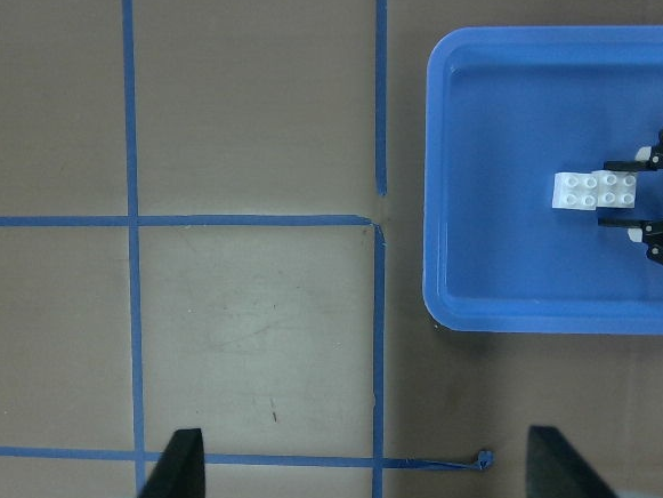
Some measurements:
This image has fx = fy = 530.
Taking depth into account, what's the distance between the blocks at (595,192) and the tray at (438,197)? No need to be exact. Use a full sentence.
Taking depth into account, the blocks at (595,192) and the tray at (438,197) are 14 centimetres apart.

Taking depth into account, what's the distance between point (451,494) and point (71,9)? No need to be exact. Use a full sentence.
Taking depth into account, point (451,494) and point (71,9) are 60 centimetres apart.

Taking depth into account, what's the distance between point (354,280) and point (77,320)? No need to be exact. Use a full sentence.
Taking depth into account, point (354,280) and point (77,320) are 28 centimetres apart.

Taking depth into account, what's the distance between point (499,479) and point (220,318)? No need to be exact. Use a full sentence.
Taking depth into account, point (499,479) and point (220,318) are 32 centimetres apart.

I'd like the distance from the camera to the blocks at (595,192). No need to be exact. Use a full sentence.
The distance from the camera to the blocks at (595,192) is 47 centimetres.

